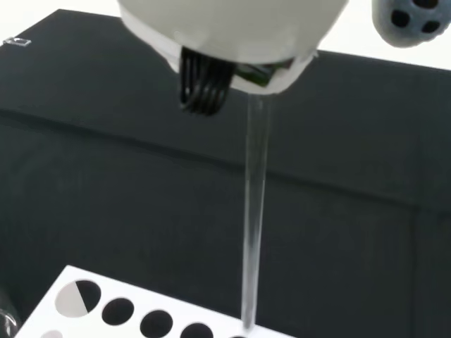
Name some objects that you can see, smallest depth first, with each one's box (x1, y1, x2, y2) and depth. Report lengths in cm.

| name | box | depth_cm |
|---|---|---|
| white test tube rack | [16, 265, 292, 338] | 30.7 |
| clear plastic piece | [4, 37, 32, 47] | 76.8 |

